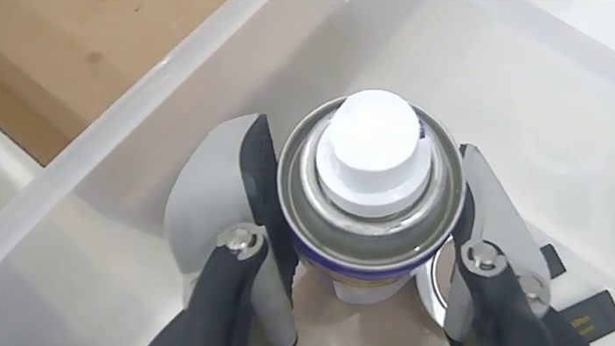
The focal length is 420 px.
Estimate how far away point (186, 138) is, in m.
0.116
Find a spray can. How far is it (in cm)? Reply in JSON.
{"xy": [369, 173], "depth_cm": 7.9}
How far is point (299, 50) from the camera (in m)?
0.140
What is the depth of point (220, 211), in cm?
10.2
